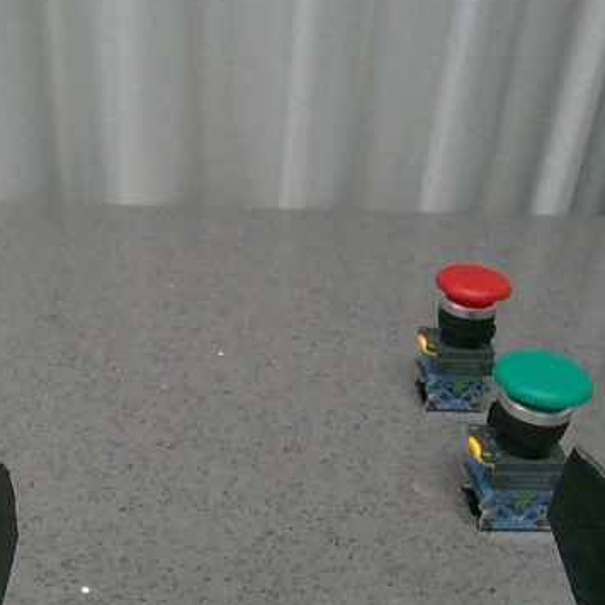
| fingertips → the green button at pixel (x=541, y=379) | 21.2 cm |
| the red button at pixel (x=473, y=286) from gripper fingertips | 27.9 cm |
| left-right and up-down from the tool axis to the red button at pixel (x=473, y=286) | 12.5 cm right; 8.4 cm down |
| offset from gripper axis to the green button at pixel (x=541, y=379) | 12.4 cm right; 8.5 cm down |
